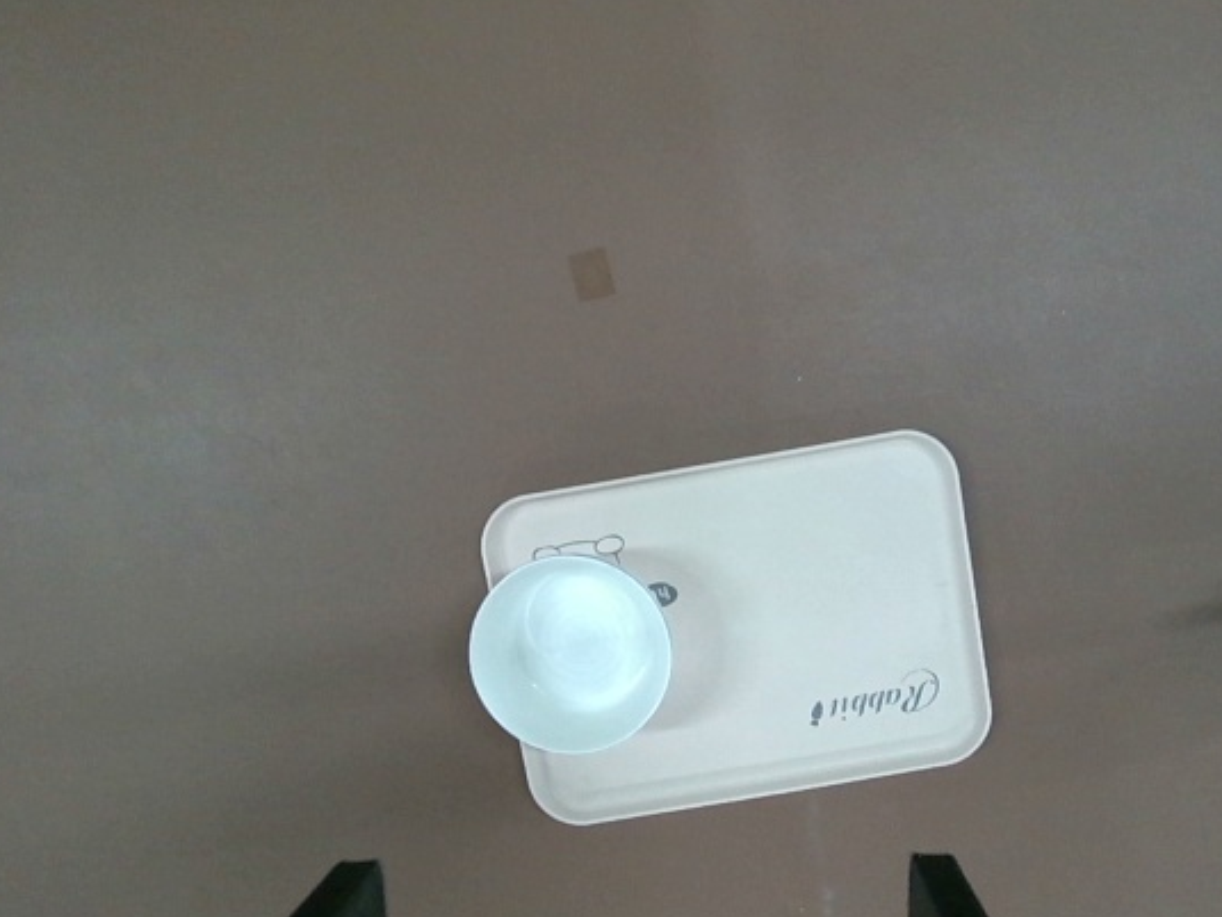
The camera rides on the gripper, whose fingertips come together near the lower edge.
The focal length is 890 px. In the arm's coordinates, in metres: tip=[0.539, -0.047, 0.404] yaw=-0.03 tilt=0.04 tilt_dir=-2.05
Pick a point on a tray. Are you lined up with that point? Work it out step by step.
Tray: pixel (808, 573)
Spot straight below the gripper: (703, 556)
Gap right in the picture ≈ 0.067 m
Gap up in the picture ≈ -0.012 m
Picture right, in the arm's axes = (cos(yaw), sin(yaw)) = (cos(-0.03), sin(-0.03)) = (1.000, -0.030)
Picture up, in the arm's axes = (-sin(yaw), cos(yaw)) = (0.030, 1.000)
Move = gap right * picture right + gap up * picture up = 0.067 * (1.000, -0.030) + (-0.012) * (0.030, 1.000) = (0.067, -0.014) m
New position = tip + move = (0.539, -0.047) + (0.067, -0.014) = (0.606, -0.061) m
Length of the move = sqrt(0.067^2 + (-0.014)^2) = 0.068 m
Lined up (within 0.02 m)? 0.068 >= 0.02, so no
